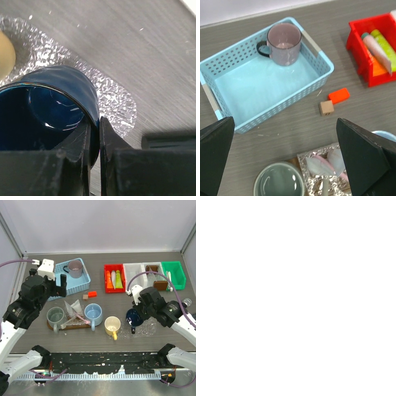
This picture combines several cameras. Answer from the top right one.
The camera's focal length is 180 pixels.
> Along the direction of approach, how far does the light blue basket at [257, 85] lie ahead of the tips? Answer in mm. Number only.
272
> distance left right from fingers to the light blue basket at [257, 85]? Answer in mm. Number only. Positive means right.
-82
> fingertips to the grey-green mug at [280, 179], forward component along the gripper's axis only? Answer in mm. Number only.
27
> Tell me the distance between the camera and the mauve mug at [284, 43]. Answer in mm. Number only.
499
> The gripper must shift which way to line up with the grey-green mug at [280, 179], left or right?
left
